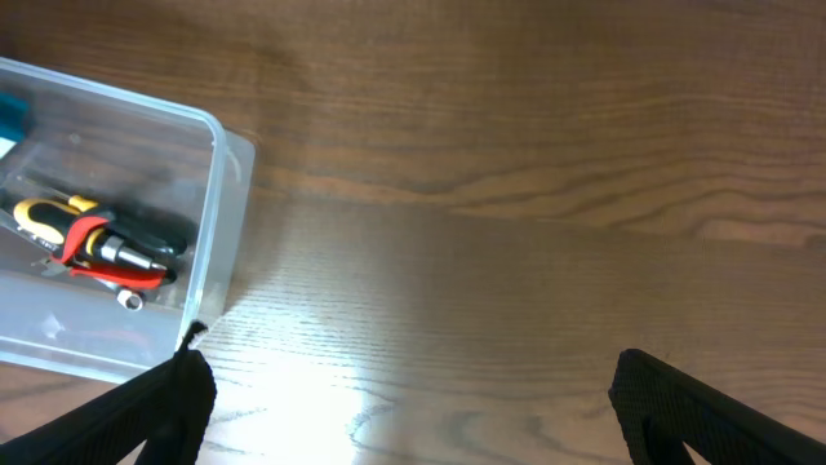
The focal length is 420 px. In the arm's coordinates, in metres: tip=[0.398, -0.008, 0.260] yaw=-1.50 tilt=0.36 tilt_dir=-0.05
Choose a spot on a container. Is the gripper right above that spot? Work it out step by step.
Container: pixel (127, 149)
Spot straight below the gripper: (397, 247)
Error right in the image ≈ -0.229 m
Error up in the image ≈ 0.083 m
Image right, in the arm's axes = (cos(yaw), sin(yaw)) = (cos(-1.50), sin(-1.50)) = (0.071, -0.997)
Image up, in the arm's axes = (-sin(yaw), cos(yaw)) = (0.997, 0.071)
Move = error right × image right + error up × image up = -0.229 × (0.071, -0.997) + 0.083 × (0.997, 0.071) = (0.066, 0.234) m
Target = tip + move = (0.398, -0.008) + (0.066, 0.234) = (0.464, 0.226) m
Length of the move = √(0.066² + 0.234²) = 0.243 m
Lined up (within 0.02 m)? 0.243 ≥ 0.02, so no
